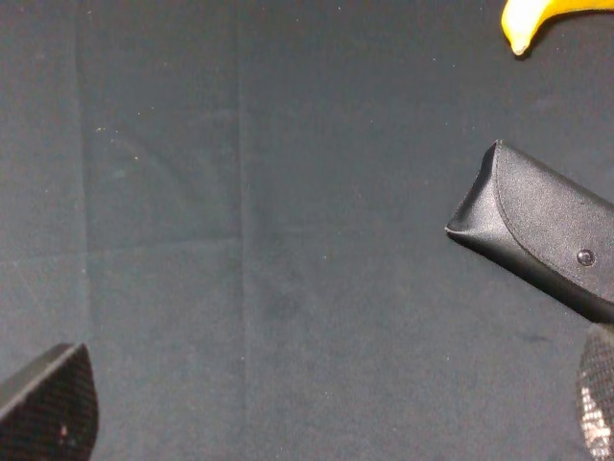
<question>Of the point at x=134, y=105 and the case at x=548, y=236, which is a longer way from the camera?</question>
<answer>The point at x=134, y=105.</answer>
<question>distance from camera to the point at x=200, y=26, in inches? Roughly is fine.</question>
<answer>About 20 inches.</answer>
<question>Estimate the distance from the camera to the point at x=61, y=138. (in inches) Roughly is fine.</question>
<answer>About 18 inches.</answer>
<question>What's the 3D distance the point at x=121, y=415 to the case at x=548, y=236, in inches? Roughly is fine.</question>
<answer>About 11 inches.</answer>
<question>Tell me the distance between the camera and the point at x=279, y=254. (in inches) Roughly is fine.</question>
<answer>About 16 inches.</answer>
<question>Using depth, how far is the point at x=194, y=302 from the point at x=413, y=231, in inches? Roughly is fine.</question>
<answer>About 6 inches.</answer>
